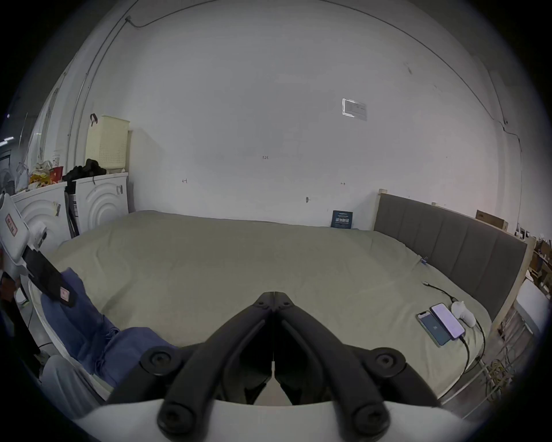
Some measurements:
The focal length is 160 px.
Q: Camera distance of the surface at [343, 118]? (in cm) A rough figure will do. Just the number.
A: 104
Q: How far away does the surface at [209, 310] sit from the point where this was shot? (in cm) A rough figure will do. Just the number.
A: 35
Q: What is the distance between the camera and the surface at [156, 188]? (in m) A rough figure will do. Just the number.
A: 1.17
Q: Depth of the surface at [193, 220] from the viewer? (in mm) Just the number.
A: 1045
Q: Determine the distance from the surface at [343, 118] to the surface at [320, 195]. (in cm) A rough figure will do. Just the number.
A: 66
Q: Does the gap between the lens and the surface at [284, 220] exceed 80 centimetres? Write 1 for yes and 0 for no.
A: 1
